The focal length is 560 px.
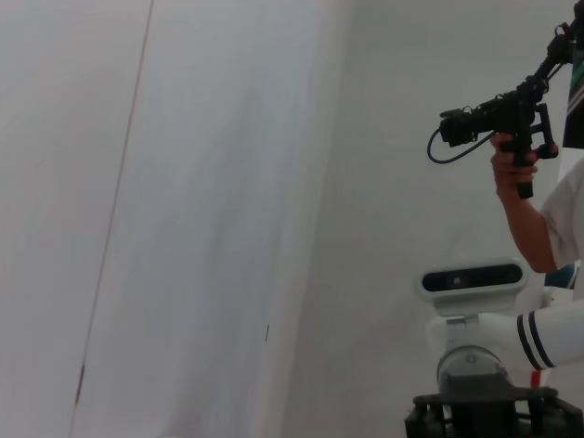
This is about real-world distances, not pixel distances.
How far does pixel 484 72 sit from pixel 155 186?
1.24 meters

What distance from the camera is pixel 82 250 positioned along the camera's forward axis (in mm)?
602

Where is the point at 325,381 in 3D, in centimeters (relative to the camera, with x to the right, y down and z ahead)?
(9.8, 48.0, 166.7)

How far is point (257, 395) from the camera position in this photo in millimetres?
1357

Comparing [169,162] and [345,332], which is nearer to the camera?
[169,162]

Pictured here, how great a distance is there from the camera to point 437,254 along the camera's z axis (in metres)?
1.63

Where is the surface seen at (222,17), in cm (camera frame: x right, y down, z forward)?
(-10.3, -29.9, 84.0)

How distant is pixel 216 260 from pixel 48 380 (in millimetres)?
415

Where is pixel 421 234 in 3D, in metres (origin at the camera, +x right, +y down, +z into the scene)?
(0.375, 0.045, 1.650)

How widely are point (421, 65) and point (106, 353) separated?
133.4 cm

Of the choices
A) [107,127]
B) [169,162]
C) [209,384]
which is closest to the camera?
[107,127]

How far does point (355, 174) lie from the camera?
5.573 ft

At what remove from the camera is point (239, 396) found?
1.22m

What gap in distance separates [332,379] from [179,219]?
101.4 cm

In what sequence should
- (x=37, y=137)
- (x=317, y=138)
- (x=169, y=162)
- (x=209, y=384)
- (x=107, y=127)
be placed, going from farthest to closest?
1. (x=317, y=138)
2. (x=209, y=384)
3. (x=169, y=162)
4. (x=107, y=127)
5. (x=37, y=137)

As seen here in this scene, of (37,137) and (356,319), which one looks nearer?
(37,137)

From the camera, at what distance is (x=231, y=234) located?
40.06 inches

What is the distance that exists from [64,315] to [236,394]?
0.68m

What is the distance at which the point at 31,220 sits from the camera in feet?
1.72

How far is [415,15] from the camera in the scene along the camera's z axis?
1.71 m

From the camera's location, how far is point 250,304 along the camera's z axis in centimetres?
118.9

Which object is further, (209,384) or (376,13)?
(376,13)

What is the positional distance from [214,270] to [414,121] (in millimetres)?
953
